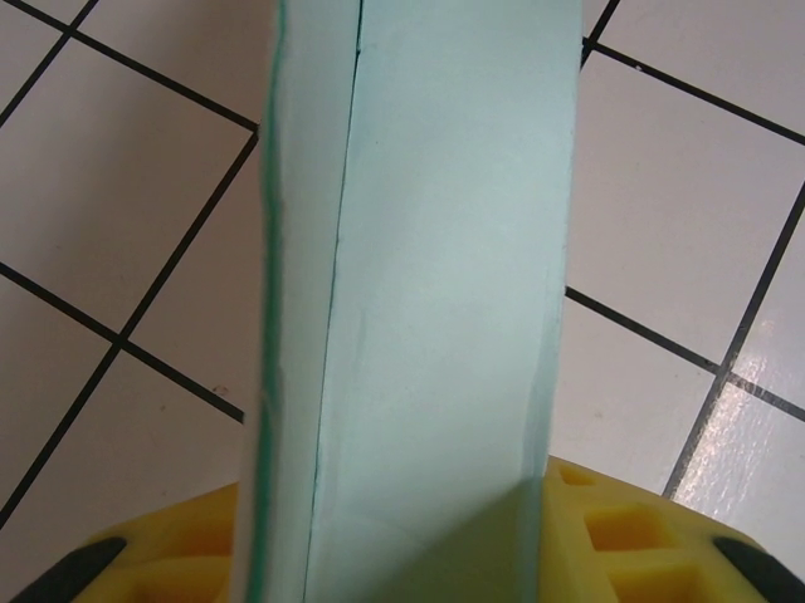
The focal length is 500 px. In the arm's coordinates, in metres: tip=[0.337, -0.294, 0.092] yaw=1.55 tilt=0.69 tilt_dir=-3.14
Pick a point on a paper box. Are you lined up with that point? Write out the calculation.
Paper box: pixel (415, 314)
Spot straight below the gripper: (407, 485)
Gap right in the picture: about 0.001 m
Gap up in the picture: about 0.026 m
Picture right, in the arm's axes = (cos(yaw), sin(yaw)) = (cos(1.55), sin(1.55)) = (0.021, 1.000)
Picture up, in the arm's axes = (-sin(yaw), cos(yaw)) = (-1.000, 0.021)
Move = gap right * picture right + gap up * picture up = 0.001 * (0.021, 1.000) + 0.026 * (-1.000, 0.021) = (-0.026, 0.002) m
Goal = tip + move = (0.337, -0.294) + (-0.026, 0.002) = (0.311, -0.292) m
Distance to move = sqrt((-0.026)^2 + 0.002^2) = 0.026 m
Lined up (within 0.02 m)? 0.026 >= 0.02, so no
